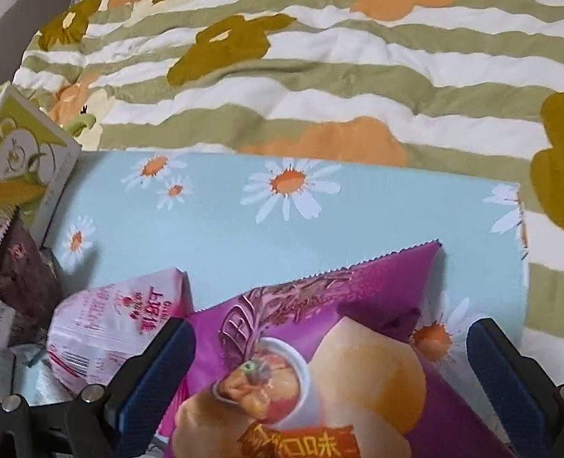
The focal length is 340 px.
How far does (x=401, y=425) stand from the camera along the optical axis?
0.074m

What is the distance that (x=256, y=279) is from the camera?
0.608ft

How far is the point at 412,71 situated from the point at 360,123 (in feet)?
0.411

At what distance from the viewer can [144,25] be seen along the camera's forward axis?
76.1 cm

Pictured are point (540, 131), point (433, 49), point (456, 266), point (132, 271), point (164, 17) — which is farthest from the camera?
point (164, 17)

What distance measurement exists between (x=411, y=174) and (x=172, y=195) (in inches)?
6.57

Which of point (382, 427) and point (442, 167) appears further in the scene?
point (442, 167)

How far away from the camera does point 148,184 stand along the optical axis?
25.7 cm

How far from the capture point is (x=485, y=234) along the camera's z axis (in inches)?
5.89

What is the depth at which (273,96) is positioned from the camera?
496 mm

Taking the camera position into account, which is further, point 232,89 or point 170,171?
point 232,89

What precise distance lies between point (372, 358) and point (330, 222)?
11.1 centimetres

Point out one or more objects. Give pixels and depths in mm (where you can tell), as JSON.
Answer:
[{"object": "green box", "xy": [2, 195]}, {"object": "daisy-print tabletop", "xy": [273, 211], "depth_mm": 200}, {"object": "purple snack bag", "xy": [317, 380], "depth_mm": 80}, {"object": "flowered quilt", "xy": [382, 49], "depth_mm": 453}]

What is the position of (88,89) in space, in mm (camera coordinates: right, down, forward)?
(-592, -404, 807)

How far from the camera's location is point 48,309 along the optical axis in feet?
0.679

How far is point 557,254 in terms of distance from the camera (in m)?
0.271

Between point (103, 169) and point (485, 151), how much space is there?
43.2 cm

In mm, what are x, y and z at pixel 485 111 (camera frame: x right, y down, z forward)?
(268, -160, 365)
